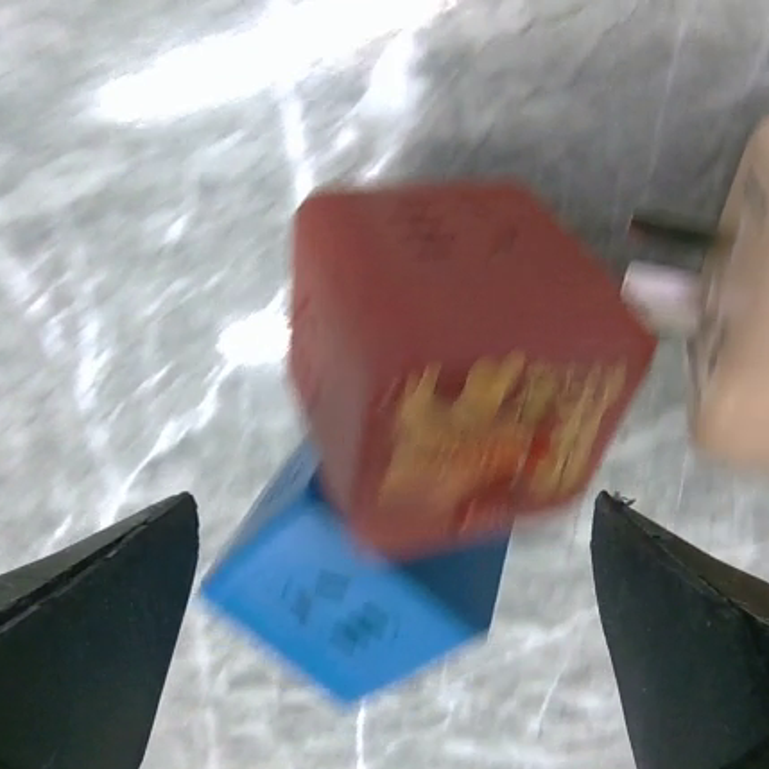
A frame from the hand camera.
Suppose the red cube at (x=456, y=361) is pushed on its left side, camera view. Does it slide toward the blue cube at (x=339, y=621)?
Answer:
No
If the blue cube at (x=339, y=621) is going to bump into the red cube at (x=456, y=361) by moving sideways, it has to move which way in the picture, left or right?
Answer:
Right
